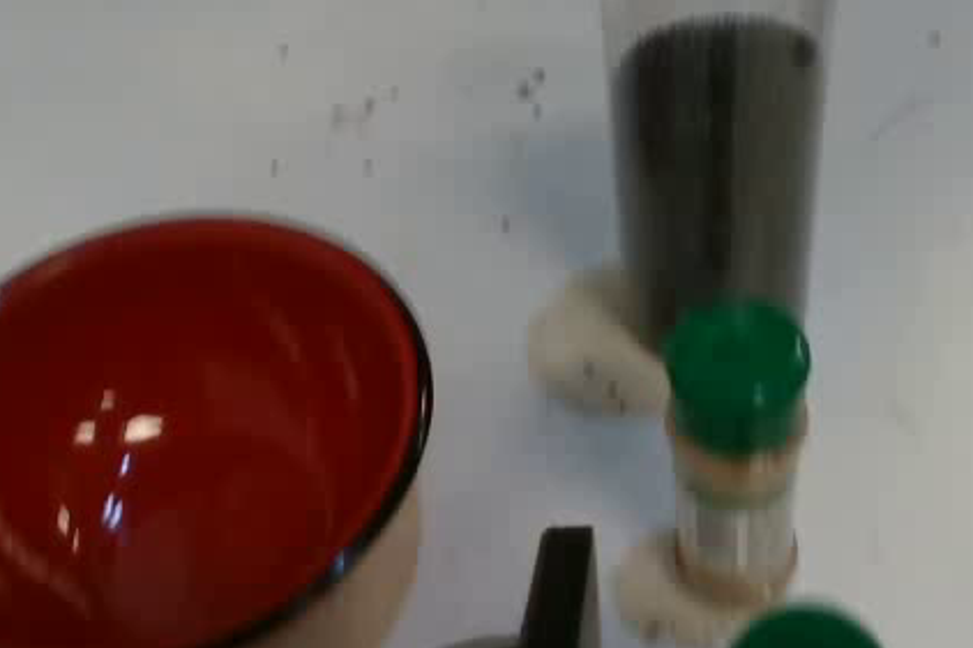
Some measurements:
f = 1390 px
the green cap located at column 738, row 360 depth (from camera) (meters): 0.345
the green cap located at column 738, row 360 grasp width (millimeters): 35
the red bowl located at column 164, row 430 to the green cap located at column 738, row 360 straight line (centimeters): 20.9
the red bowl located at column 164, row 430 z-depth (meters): 0.453
